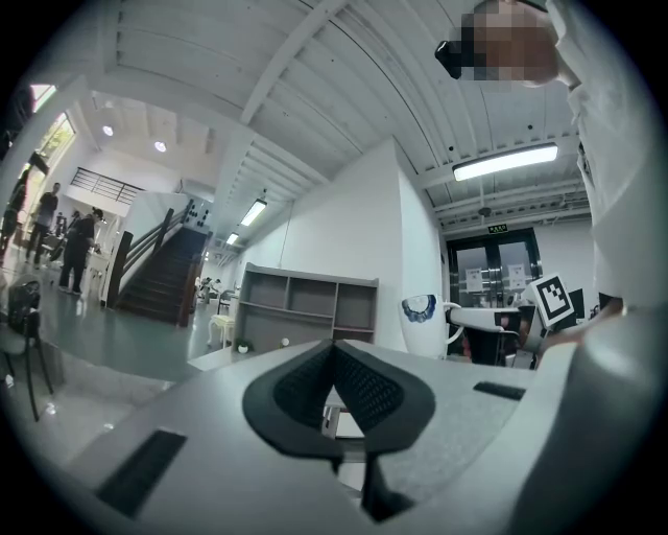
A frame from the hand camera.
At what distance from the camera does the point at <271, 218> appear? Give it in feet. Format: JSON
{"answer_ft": 11.8}
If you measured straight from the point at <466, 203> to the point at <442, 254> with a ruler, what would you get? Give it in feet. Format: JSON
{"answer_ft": 3.5}
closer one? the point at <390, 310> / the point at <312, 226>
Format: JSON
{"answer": "point at <390, 310>"}
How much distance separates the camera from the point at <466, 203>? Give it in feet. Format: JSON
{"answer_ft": 6.5}
